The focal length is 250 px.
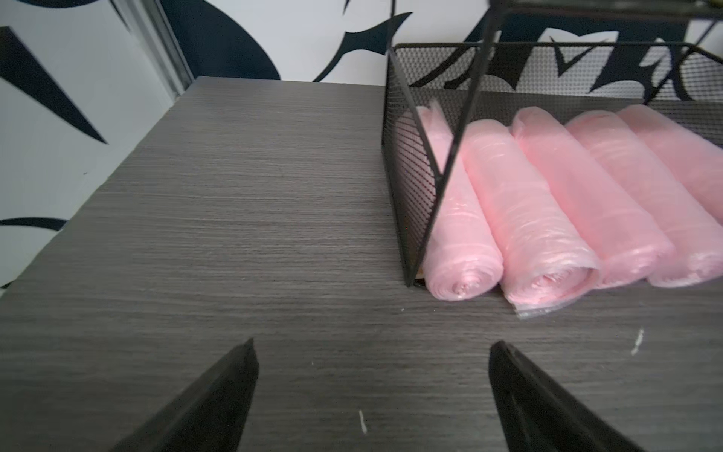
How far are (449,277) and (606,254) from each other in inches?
3.91

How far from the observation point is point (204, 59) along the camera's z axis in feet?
1.25

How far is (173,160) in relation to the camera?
0.26 meters

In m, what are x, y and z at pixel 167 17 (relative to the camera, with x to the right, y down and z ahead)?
(-0.278, -0.258, 0.349)

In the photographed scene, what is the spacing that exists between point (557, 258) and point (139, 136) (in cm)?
47.5

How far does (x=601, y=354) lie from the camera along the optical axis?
0.527 feet

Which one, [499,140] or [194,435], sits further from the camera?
[499,140]

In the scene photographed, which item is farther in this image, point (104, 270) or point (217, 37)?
point (217, 37)

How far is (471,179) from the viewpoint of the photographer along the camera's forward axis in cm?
18.6

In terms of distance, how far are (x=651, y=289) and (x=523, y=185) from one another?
135 mm

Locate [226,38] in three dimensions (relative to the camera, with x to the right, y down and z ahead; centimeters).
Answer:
(-20.2, -23.8, 35.8)

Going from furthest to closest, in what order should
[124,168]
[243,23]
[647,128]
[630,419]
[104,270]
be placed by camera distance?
[243,23], [124,168], [647,128], [104,270], [630,419]

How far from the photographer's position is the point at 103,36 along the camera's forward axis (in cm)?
30.0

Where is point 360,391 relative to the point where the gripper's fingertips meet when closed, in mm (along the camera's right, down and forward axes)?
(-4, 42, 47)

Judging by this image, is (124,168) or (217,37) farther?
(217,37)

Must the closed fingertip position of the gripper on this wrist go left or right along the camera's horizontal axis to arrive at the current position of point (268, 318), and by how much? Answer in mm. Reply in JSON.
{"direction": "left", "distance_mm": 65}

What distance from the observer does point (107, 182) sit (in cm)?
23.9

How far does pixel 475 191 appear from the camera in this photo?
18.1cm

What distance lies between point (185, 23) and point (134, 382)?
417 millimetres

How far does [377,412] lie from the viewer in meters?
0.14

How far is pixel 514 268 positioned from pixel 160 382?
0.21m

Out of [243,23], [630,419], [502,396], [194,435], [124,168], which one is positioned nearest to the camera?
[194,435]

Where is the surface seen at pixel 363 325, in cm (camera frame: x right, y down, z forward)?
(-0.3, 6.6, 16.5)

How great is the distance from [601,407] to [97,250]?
0.35m

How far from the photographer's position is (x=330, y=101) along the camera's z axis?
355 mm

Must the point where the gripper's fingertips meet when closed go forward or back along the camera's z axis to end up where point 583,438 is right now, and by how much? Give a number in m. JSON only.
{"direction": "back", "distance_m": 0.044}

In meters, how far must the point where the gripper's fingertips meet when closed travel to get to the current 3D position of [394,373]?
0.07
